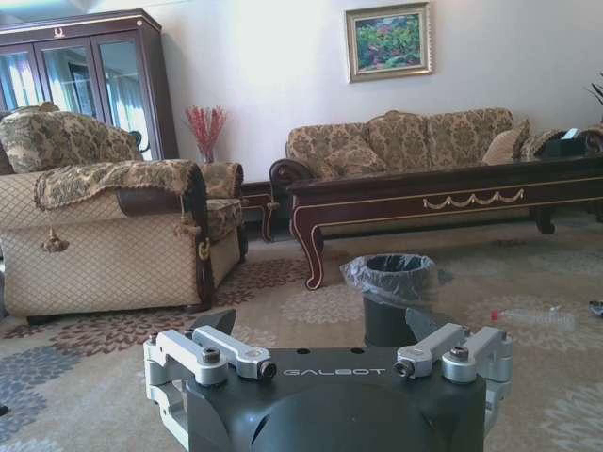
The framed painting near (388,40) appears at a camera distance of 11.6 ft.
Looking through the camera, the spot at (135,118) is about 11.2 ft away.
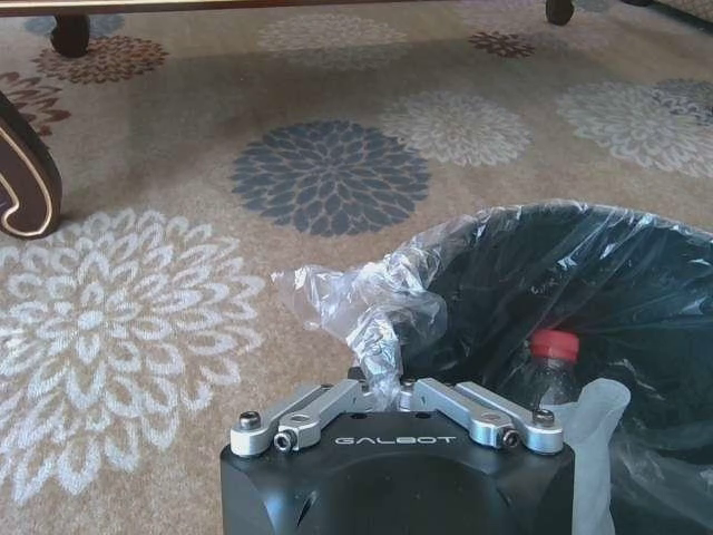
The spot at (615,55) appears at a camera distance of 4.5 ft.
Looking through the camera, the spot at (407,180) is about 2.7 ft away.
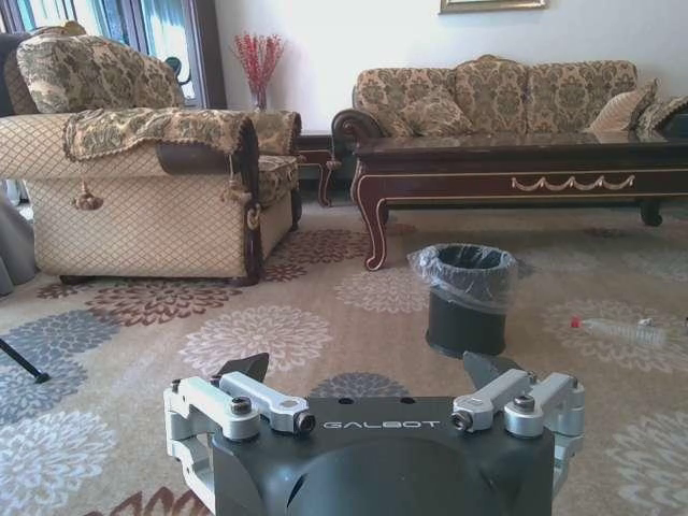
The bottle near (618,332) appears at a camera distance of 4.0 ft.
Looking through the camera, the bin near (464,298) is about 3.6 ft away.
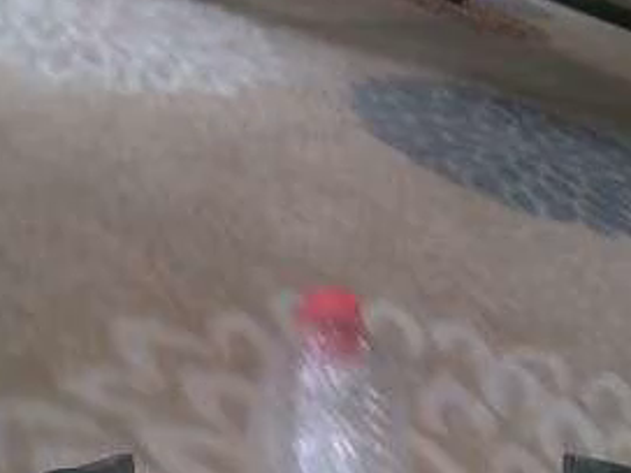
The spot at (465,379) appears at a camera distance of 1.6 ft.
Looking through the camera, the spot at (295,351) is about 1.5 ft away.
